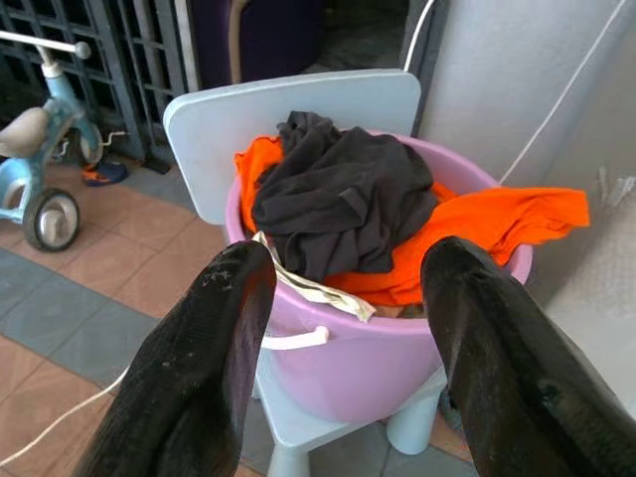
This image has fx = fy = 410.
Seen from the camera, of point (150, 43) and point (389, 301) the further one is point (150, 43).
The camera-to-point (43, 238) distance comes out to 1067 millimeters.
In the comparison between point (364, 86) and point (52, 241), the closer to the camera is point (364, 86).
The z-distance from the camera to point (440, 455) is 840 millimeters.
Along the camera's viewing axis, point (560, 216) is 407 millimeters out.
